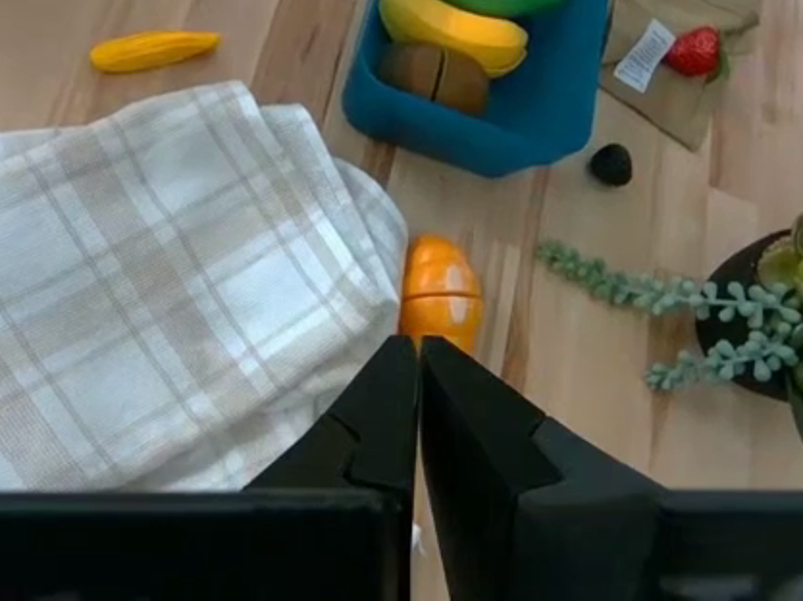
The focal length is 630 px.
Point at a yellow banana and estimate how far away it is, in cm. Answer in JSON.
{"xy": [145, 51], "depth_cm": 31.3}
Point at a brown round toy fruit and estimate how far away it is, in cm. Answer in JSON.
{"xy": [432, 72], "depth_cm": 31.9}
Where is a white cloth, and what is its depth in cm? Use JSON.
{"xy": [81, 320], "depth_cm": 26.6}
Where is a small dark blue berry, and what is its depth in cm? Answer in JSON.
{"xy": [611, 160], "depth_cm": 38.4}
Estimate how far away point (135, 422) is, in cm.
26.7
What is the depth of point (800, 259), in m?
0.337
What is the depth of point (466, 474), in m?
0.075
